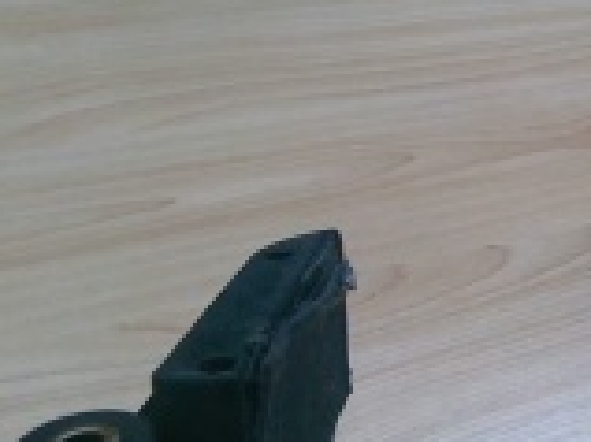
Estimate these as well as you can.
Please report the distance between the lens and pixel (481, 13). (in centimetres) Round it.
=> Looks like 43 centimetres.
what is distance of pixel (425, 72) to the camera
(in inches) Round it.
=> Roughly 15 inches from the viewpoint.
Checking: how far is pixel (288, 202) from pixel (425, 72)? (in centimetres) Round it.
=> Approximately 11 centimetres.
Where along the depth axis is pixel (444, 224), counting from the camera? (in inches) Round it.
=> Estimated at 12 inches.
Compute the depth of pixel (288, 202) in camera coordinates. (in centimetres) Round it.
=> Its depth is about 33 centimetres.
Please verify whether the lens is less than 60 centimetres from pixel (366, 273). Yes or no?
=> yes
